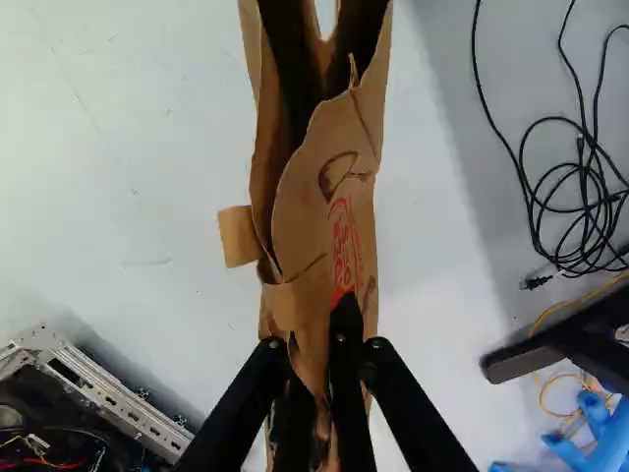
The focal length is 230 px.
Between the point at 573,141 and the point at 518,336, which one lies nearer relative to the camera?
the point at 573,141

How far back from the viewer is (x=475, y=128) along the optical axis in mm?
463

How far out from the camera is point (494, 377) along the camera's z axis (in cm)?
56.4

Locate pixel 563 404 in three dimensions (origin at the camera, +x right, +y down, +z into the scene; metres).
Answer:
(0.705, 0.465, 0.661)

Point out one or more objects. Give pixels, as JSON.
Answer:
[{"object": "bag", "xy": [329, 186]}]

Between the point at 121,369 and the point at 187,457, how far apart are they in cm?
57.7

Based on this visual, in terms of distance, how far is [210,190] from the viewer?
0.429 metres

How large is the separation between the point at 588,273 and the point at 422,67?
0.645m

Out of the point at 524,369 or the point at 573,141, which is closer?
the point at 573,141

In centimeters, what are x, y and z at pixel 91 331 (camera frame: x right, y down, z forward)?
(-46.1, 16.9, 45.6)

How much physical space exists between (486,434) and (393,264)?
591mm

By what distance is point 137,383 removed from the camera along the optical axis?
48.9 centimetres

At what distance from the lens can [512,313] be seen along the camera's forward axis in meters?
0.568

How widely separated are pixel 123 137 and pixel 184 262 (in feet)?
0.776

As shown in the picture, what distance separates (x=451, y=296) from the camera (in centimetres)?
53.6

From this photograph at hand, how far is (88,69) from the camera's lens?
36.9 centimetres

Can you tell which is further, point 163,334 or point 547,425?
point 547,425

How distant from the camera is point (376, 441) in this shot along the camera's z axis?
591 mm
